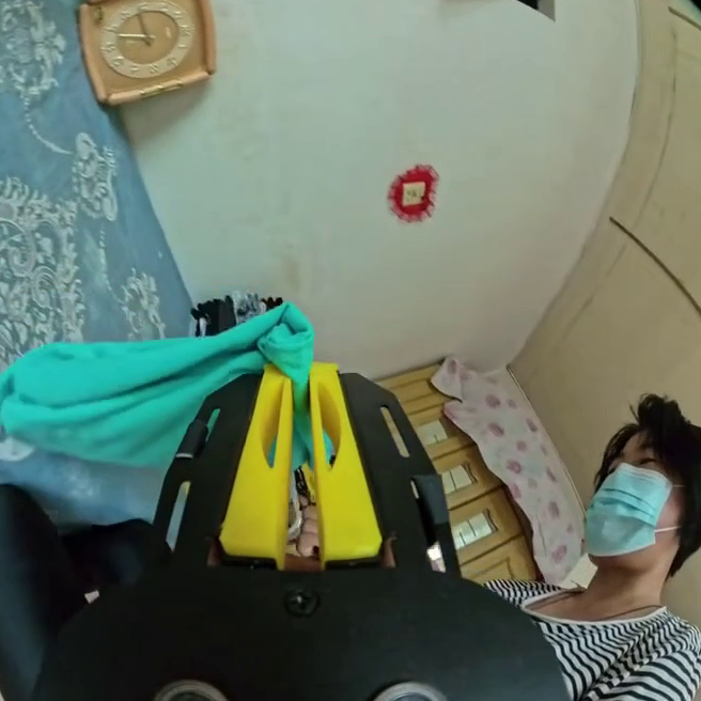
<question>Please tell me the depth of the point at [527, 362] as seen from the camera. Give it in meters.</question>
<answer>Approximately 3.44 meters</answer>
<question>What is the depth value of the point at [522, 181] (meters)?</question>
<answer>Approximately 1.64 meters</answer>
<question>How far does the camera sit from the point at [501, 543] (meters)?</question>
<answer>Approximately 1.96 meters</answer>
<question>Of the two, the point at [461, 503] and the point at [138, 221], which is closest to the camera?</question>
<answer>The point at [138, 221]</answer>
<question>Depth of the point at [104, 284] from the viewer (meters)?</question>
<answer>Approximately 0.59 meters</answer>
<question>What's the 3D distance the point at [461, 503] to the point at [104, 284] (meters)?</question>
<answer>Approximately 2.64 meters</answer>
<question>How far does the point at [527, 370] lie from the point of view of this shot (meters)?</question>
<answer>Approximately 3.46 meters</answer>
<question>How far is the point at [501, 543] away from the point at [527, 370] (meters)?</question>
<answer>Approximately 2.19 meters</answer>
